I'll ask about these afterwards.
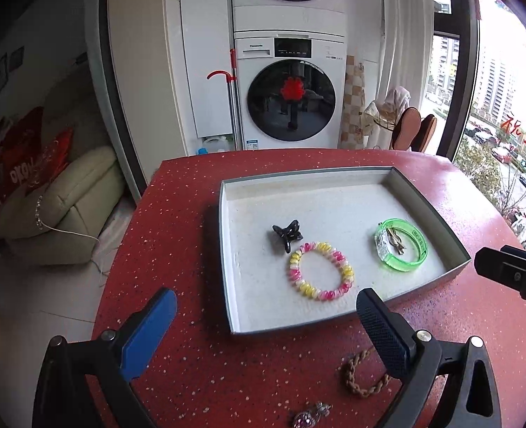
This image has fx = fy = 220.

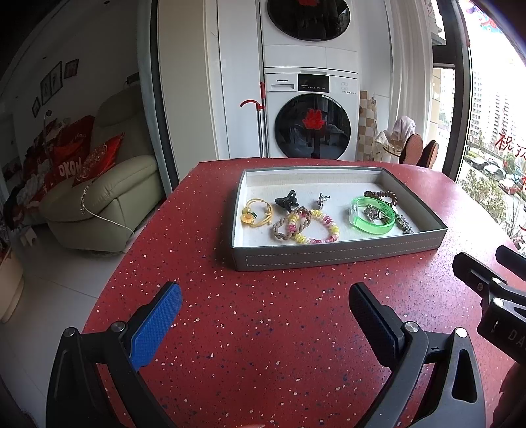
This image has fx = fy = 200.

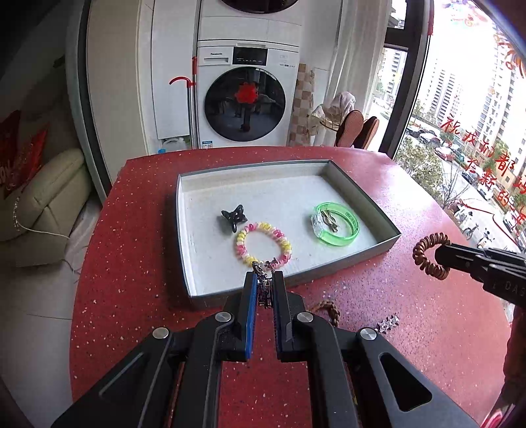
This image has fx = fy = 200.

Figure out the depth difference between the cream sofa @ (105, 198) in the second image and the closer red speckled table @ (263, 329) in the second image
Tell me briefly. Close to 522 millimetres.
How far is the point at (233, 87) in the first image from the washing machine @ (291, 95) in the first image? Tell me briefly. About 359 millimetres.
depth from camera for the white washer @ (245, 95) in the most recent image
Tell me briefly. Estimated at 1013 millimetres.
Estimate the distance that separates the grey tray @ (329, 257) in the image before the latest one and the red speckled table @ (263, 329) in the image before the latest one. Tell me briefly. 102 millimetres or so.
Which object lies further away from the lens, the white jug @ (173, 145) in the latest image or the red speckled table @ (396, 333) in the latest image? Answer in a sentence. The more distant is the white jug.
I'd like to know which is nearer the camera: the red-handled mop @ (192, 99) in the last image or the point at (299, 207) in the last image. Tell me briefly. Should be the point at (299, 207) in the last image.
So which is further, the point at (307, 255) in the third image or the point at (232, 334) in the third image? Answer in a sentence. That's the point at (307, 255) in the third image.
